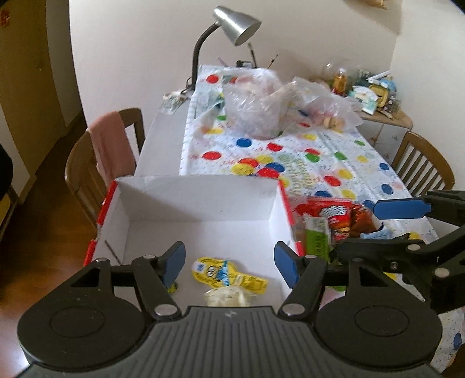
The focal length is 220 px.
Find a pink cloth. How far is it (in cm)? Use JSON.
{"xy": [107, 148], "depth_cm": 63.9}
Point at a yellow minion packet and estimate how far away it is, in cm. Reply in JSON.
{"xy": [227, 275], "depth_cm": 31.3}
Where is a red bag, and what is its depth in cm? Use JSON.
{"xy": [328, 212], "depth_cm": 38.3}
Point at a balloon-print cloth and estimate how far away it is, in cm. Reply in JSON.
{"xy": [319, 153], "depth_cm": 58.5}
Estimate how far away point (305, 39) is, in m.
0.824
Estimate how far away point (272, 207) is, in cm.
38.1
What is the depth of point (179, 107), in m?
0.750
